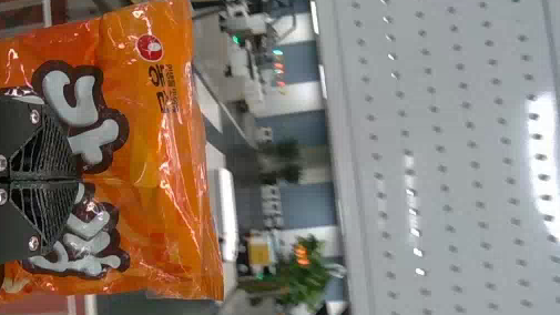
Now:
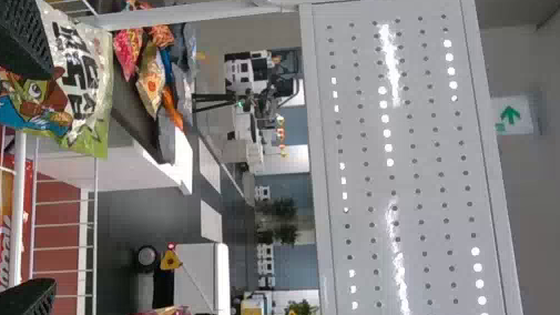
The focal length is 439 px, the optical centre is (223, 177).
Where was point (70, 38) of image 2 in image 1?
out of view
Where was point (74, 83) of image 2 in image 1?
out of view
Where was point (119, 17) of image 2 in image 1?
out of view
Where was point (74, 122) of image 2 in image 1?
out of view
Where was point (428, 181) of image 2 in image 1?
out of view
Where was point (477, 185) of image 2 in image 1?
out of view
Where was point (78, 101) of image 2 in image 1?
out of view
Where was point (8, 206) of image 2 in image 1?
out of view
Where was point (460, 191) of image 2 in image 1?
out of view
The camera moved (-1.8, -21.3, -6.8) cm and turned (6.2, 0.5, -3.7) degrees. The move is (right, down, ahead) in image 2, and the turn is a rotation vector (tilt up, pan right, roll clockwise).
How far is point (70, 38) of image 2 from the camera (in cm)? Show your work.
Match in image 1: out of view, so can't triangulate
Depth by eye: about 46.6 cm
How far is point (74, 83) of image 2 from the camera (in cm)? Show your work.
Match in image 1: out of view, so can't triangulate
Depth by eye: about 45.8 cm
